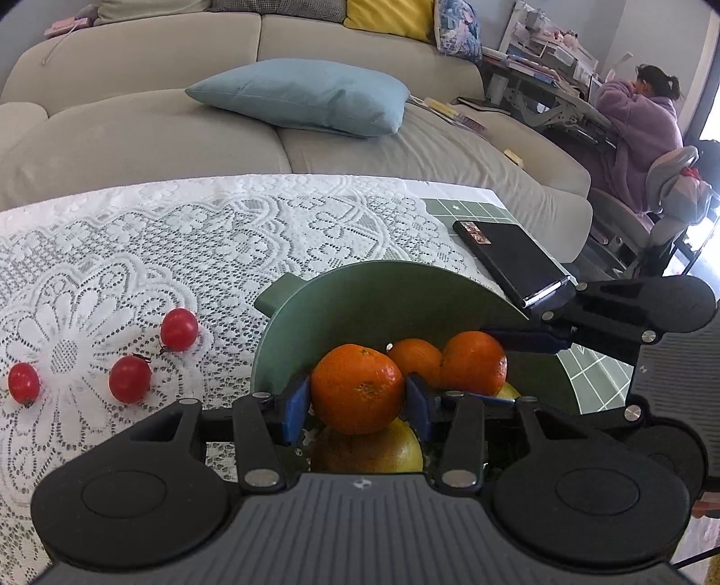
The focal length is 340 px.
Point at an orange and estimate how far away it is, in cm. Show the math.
Location: (356, 384)
Endpoints: (357, 345), (357, 434)
Span in the image = 434 − 345 = 89 px
True span ≈ 4.0 cm
Depth = focal length × true span ÷ span in the image = 340 × 4.0 ÷ 89 = 15.3 cm
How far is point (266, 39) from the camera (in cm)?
83.4
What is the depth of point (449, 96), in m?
1.201
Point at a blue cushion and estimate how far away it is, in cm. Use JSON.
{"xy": [323, 96], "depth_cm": 55.0}
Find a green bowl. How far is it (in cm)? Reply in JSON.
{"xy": [378, 303], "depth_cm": 23.5}
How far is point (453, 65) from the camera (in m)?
1.119
